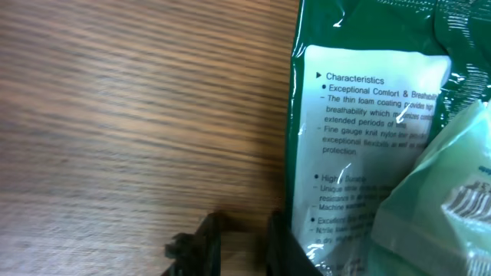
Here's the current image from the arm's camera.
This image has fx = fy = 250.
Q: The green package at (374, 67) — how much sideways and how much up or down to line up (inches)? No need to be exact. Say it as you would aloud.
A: two inches right, then two inches up
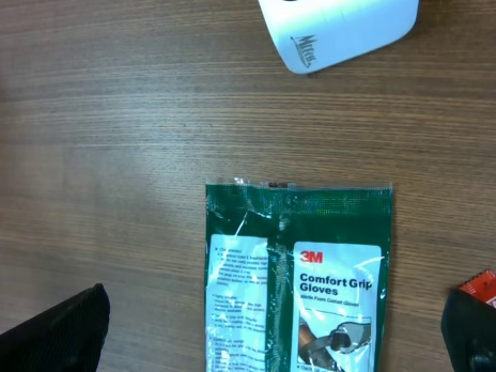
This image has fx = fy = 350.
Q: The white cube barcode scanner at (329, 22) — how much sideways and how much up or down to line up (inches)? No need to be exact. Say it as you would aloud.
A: one inch right, then three inches up
